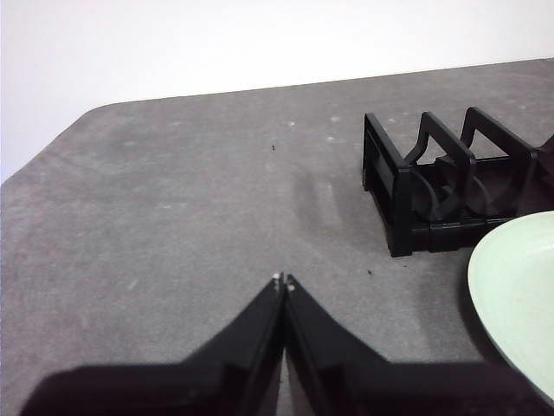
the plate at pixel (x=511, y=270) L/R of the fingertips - right
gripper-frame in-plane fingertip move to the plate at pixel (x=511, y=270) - right by 17 centimeters and down by 7 centimeters
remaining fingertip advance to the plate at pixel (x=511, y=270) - 15 centimeters
